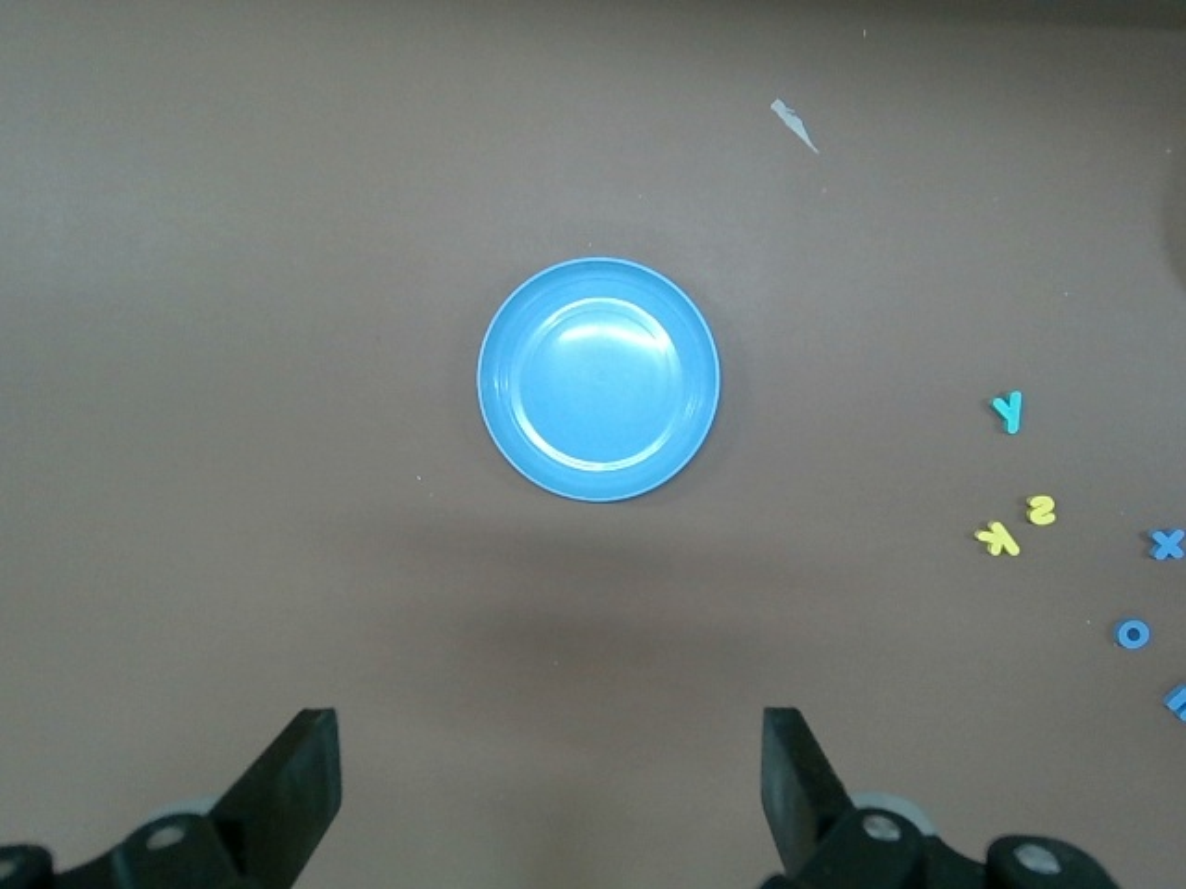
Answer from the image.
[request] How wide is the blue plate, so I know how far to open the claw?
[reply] 19.6 centimetres.
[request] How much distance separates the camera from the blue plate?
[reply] 59.6 centimetres.
